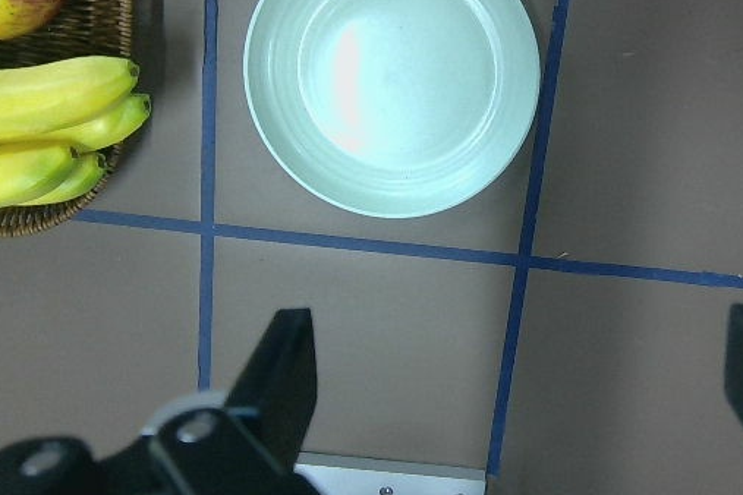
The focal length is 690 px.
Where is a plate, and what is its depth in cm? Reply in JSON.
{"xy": [392, 59], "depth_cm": 46.9}
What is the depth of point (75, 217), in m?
0.51
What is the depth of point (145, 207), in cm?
50.5
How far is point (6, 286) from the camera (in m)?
0.52
